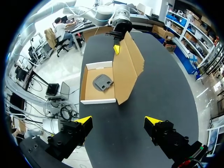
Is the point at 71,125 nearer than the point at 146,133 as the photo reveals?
Yes

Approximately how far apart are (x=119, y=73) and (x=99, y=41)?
0.449 meters

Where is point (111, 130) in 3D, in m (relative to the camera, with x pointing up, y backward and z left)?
(-0.163, -0.261, 0.023)

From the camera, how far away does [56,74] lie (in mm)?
1338

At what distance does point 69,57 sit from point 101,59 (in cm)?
179.4

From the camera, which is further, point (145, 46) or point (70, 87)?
point (70, 87)

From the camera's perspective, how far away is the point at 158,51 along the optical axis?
46.6 centimetres

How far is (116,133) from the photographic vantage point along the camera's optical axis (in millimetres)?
255

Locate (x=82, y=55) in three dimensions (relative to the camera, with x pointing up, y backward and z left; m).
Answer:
(0.822, -1.518, 0.859)

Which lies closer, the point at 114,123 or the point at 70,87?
the point at 114,123

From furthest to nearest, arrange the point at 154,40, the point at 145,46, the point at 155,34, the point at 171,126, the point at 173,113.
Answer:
the point at 155,34 → the point at 154,40 → the point at 145,46 → the point at 173,113 → the point at 171,126

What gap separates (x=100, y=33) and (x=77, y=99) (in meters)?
1.307

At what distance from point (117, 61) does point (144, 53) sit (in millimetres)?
283

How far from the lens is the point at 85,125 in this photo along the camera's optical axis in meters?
0.082

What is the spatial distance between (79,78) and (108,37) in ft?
3.174

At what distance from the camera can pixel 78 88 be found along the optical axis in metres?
1.061

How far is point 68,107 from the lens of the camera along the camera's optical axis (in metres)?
0.898

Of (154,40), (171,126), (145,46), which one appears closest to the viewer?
(171,126)

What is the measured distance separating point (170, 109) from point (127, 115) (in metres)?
0.227

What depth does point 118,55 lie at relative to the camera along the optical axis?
0.918ft

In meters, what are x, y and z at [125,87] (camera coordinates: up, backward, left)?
(0.005, -0.208, -0.023)

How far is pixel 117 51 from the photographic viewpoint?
0.279 m

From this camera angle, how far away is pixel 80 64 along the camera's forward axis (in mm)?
1390
